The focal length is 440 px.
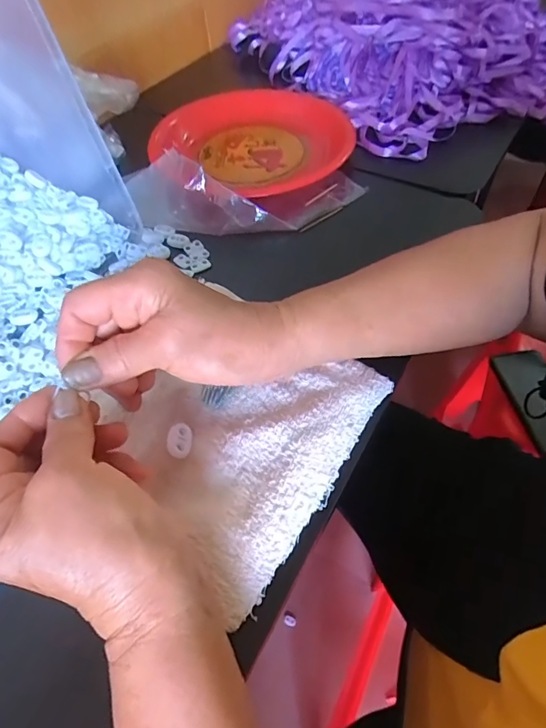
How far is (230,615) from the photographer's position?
9.16 inches

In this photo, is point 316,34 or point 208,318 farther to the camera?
point 316,34

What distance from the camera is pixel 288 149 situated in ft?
1.695

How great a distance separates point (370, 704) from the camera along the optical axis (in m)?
0.798

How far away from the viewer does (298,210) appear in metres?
0.460

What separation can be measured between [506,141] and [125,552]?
0.622m

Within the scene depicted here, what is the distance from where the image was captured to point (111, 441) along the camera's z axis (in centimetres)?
24.7

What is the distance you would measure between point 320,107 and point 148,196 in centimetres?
27.9

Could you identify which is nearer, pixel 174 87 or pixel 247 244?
pixel 247 244

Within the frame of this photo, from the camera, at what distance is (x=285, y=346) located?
10.04 inches

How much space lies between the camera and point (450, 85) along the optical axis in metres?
0.566

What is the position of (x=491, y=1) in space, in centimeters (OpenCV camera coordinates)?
(27.5, -45.6, 55.5)

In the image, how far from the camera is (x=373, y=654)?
837mm

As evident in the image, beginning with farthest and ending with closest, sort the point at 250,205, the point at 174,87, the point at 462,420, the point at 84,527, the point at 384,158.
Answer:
the point at 462,420, the point at 174,87, the point at 384,158, the point at 250,205, the point at 84,527

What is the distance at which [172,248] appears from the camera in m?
0.430

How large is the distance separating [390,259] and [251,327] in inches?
5.09

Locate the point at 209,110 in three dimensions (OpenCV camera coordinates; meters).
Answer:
(-0.082, -0.325, 0.567)

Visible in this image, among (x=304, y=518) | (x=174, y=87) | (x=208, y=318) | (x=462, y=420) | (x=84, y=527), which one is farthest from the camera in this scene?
(x=462, y=420)

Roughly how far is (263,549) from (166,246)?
0.983ft

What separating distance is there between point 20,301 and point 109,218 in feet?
0.375

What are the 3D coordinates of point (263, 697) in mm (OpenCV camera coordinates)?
(-17, 592, 784)

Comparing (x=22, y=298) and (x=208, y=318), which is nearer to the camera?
(x=208, y=318)

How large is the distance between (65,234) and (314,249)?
231 mm
